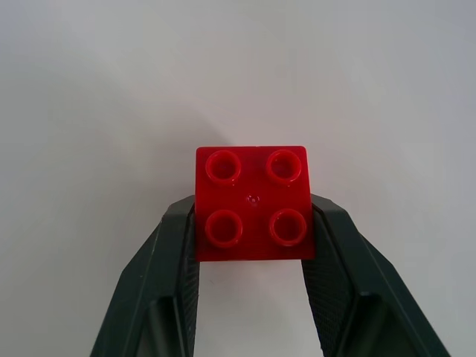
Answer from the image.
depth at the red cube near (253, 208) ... 80mm.
